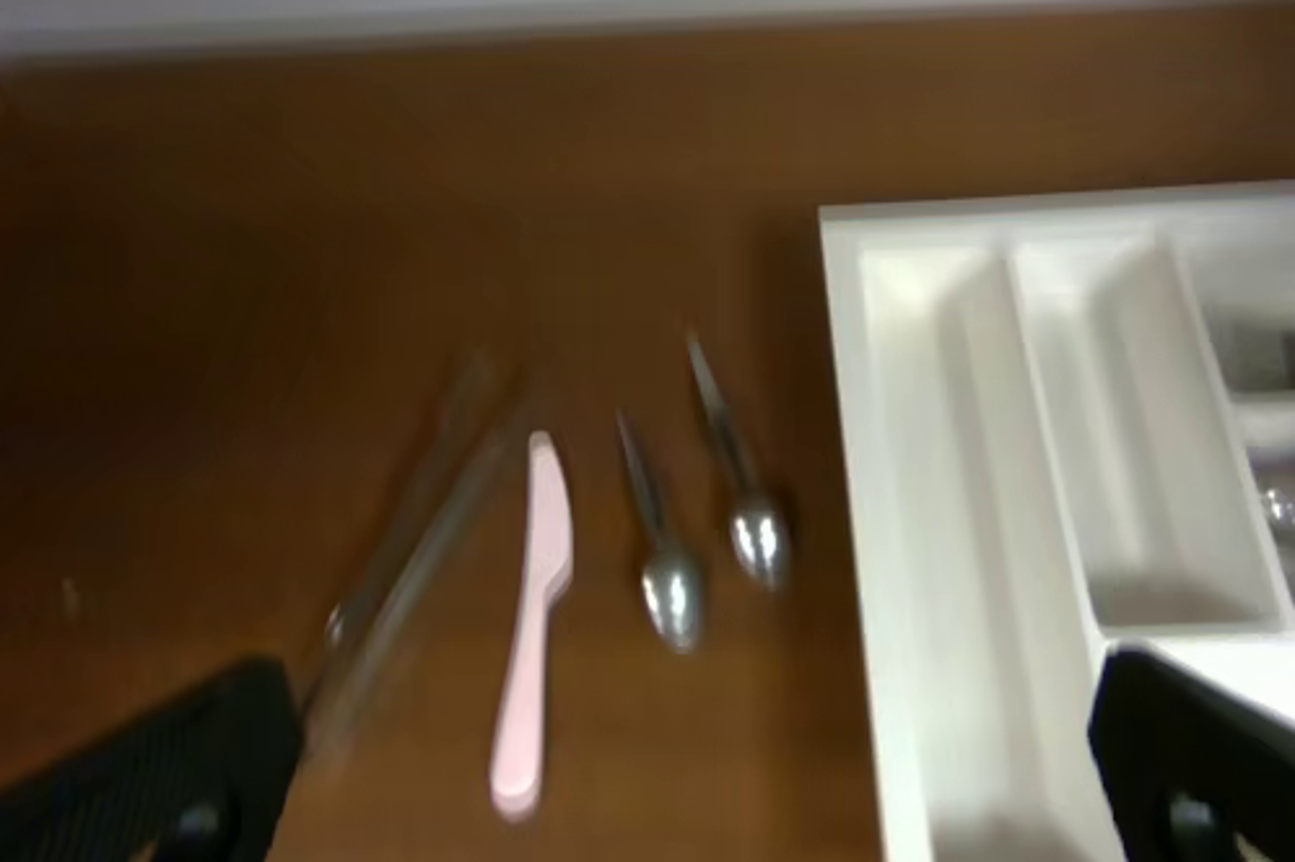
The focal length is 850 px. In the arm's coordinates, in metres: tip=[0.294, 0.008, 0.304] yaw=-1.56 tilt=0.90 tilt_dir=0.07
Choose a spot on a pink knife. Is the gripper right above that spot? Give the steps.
Pink knife: pixel (517, 759)
Spot straight below the gripper: (743, 771)
Offset right in the picture ≈ -0.104 m
Offset up in the picture ≈ 0.004 m
Picture right, in the arm's axes = (cos(yaw), sin(yaw)) = (cos(-1.56), sin(-1.56)) = (0.011, -1.000)
Picture up, in the arm's axes = (-sin(yaw), cos(yaw)) = (1.000, 0.011)
Move = offset right * picture right + offset up * picture up = -0.104 * (0.011, -1.000) + 0.004 * (1.000, 0.011) = (0.003, 0.104) m
Target = tip + move = (0.294, 0.008) + (0.003, 0.104) = (0.297, 0.112) m
Distance to move = sqrt(0.003^2 + 0.104^2) = 0.104 m
Lined up (within 0.02 m)? 0.104 >= 0.02, so no
